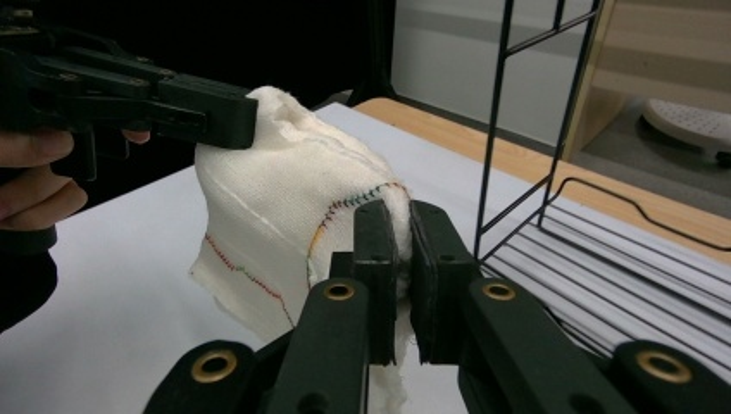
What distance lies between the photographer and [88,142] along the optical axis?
0.552 ft

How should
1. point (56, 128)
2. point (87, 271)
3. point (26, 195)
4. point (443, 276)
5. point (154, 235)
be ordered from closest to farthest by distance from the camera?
1. point (443, 276)
2. point (56, 128)
3. point (26, 195)
4. point (87, 271)
5. point (154, 235)

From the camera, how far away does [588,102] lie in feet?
4.468

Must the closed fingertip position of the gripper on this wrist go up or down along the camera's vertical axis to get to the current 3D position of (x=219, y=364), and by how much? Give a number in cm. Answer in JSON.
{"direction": "down", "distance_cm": 1.7}

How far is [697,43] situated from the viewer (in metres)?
1.042

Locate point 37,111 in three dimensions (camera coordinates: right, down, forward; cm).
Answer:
(-12.4, -3.6, 14.0)

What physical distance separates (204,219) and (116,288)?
0.107 m

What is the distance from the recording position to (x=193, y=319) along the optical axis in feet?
1.027

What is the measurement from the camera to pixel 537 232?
1.174ft

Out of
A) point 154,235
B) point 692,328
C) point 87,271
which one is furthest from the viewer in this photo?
point 154,235

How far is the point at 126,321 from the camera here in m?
0.317

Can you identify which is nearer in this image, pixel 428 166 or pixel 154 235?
pixel 154 235

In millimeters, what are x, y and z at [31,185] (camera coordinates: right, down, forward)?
(-160, -10, 178)

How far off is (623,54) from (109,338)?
1476 mm

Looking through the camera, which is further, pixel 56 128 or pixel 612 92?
pixel 612 92

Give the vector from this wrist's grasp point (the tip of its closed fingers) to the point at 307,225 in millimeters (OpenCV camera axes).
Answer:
(-29, 0, 24)

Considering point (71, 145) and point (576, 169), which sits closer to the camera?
point (71, 145)

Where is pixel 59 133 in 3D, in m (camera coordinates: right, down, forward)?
(-0.130, -0.031, 0.158)

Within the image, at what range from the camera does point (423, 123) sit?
59.0 centimetres

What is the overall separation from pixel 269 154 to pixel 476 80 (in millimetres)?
1578

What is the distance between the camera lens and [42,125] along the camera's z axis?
0.474 ft

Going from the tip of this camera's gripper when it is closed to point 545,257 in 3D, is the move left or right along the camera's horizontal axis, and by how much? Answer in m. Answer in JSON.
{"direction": "right", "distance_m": 0.152}

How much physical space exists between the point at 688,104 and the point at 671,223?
3.412 feet

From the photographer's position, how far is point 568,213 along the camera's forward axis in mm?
375

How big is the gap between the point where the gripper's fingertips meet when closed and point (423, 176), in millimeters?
340

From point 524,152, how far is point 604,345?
0.977ft

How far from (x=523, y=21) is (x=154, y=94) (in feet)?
4.762
